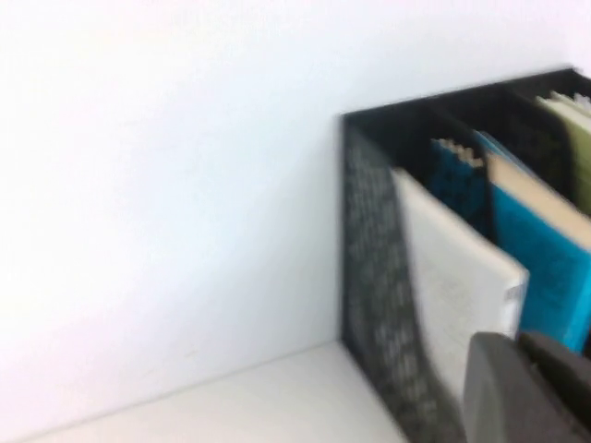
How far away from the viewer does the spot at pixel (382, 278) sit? From where the picture was taken, the spot at pixel (382, 278) is about 18.0 in away.
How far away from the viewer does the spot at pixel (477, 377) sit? From where the picture was taken, the spot at pixel (477, 377) is about 4.1 in away.
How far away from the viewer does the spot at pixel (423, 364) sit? From where the picture was taken, the spot at pixel (423, 364) is about 17.6 in away.
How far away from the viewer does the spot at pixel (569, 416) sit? From where the picture was taken, the spot at pixel (569, 416) is about 3.1 in away.
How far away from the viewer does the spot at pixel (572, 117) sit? From where the picture was taken, the spot at pixel (572, 117) is about 17.9 in away.
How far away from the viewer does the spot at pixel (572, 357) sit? From where the picture was taken, the spot at pixel (572, 357) is about 3.8 in away.
